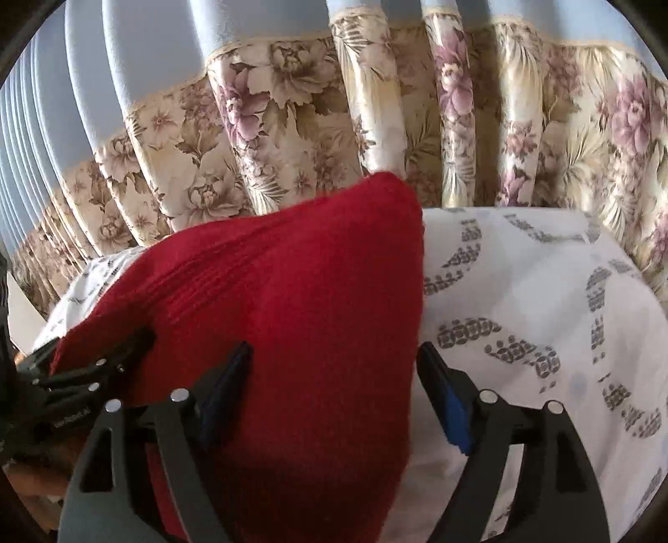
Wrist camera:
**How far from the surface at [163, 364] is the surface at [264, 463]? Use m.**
Approx. 0.082 metres.

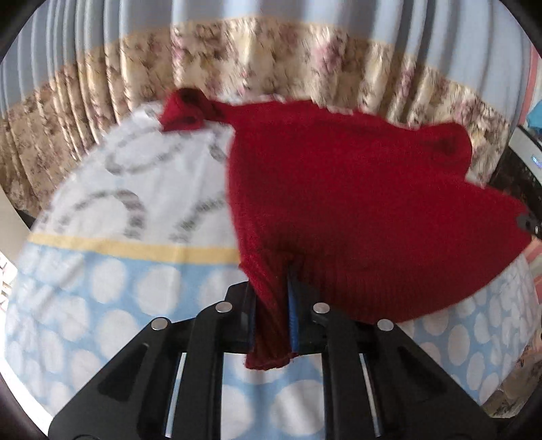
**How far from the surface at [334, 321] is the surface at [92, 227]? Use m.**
Approx. 0.272 metres.

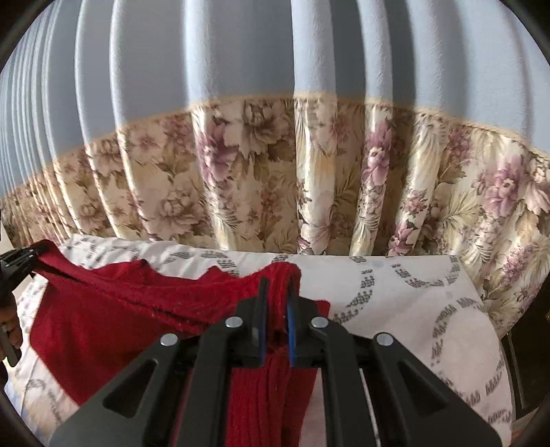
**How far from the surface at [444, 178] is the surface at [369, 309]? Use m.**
Approx. 0.363 metres.

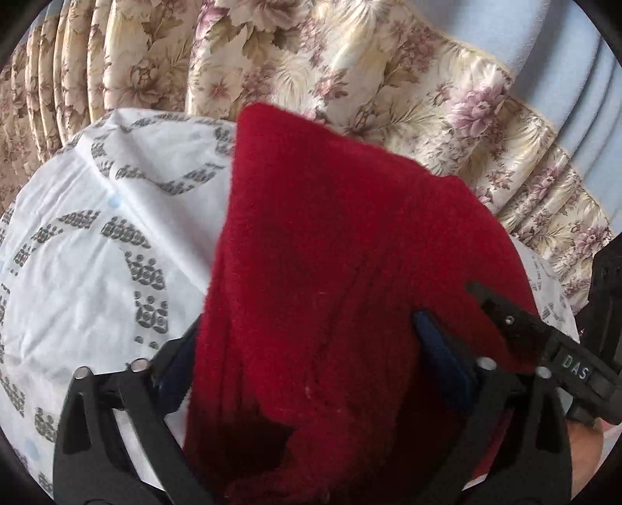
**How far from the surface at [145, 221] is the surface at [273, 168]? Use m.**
Approx. 0.100 metres.

